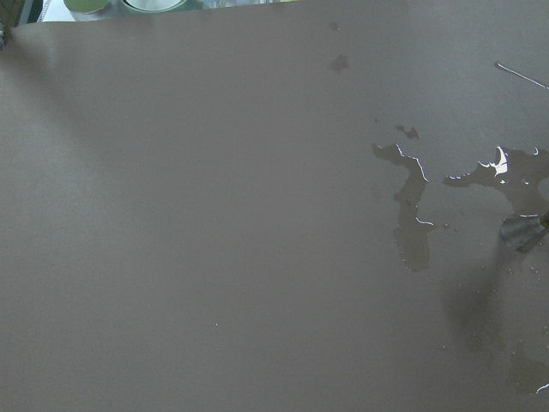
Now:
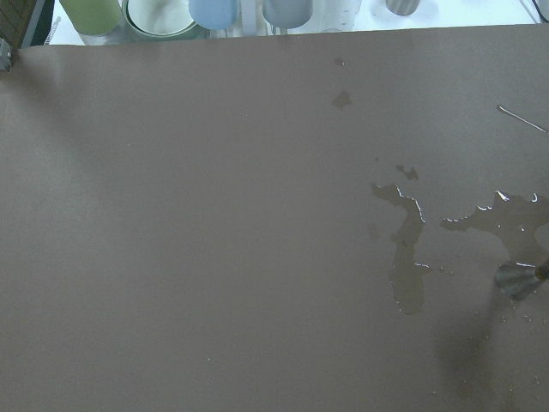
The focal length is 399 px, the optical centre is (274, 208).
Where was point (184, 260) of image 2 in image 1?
[188, 228]
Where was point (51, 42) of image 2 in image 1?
[43, 19]
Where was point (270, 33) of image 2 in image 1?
[262, 1]
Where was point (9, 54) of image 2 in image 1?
[1, 33]
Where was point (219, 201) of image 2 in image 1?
[219, 168]
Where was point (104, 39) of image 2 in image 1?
[95, 15]
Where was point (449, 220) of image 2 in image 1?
[452, 177]
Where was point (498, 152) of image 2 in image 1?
[498, 108]
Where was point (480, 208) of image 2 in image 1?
[482, 164]
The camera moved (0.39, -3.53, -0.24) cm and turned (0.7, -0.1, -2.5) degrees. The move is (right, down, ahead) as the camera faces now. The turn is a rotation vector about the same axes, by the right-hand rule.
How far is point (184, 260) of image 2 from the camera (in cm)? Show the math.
In image 1: (188, 228)
Lens distortion: small
Without the rotation = (188, 228) rotated by (-0.7, 0.1, 2.5) degrees = (188, 229)
Parallax in y = 229 - 260 = -31 px
Pixels from centre = 229 - 208 = 21 px
Depth = (focal length × move down - pixels from centre × move ahead) / parallax = (399 × (-3.53) - 21 × (-0.24)) / (-31) = (-1408.47 - (-5.04)) / (-31) = -1403.43 / (-31) = 45.3 cm
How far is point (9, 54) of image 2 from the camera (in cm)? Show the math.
In image 1: (1, 33)
Lens distortion: small
Without the rotation = (1, 33) rotated by (-0.7, 0.1, 2.5) degrees = (11, 27)
Parallax in y = 27 - 54 = -27 px
Pixels from centre = 27 - 208 = -181 px
Depth = (focal length × move down - pixels from centre × move ahead) / parallax = (399 × (-3.53) - (-181) × (-0.24)) / (-27) = (-1408.47 - 43.44) / (-27) = -1451.91 / (-27) = 53.8 cm
